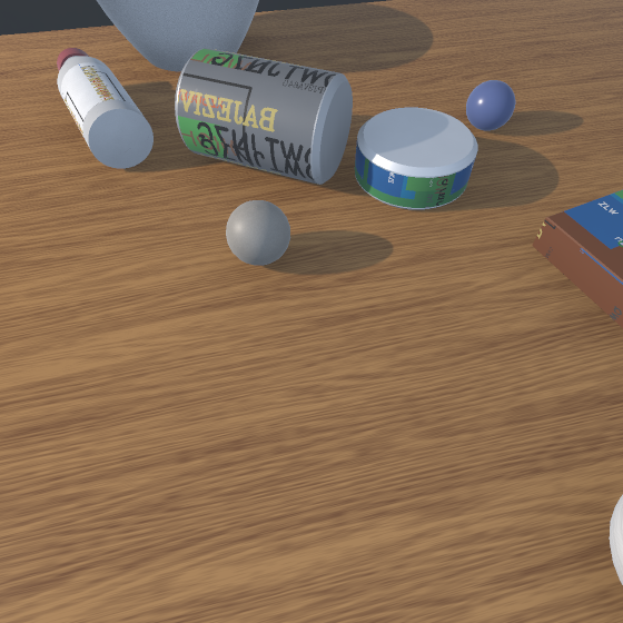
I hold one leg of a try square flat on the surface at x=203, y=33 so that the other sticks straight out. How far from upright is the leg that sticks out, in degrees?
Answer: 65°.
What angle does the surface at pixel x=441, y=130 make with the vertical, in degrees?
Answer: 90°.
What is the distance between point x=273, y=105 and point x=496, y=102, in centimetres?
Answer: 18.6cm.
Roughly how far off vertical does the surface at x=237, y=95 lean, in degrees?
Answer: 47°.
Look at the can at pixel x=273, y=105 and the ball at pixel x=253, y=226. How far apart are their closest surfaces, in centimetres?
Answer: 4.2cm.
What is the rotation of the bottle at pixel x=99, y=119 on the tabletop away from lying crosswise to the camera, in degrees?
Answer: 59°.
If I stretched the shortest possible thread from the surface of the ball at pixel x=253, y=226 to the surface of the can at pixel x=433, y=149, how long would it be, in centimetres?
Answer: 7.5cm.
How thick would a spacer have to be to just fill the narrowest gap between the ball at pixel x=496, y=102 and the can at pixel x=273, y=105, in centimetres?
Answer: 10.6cm.
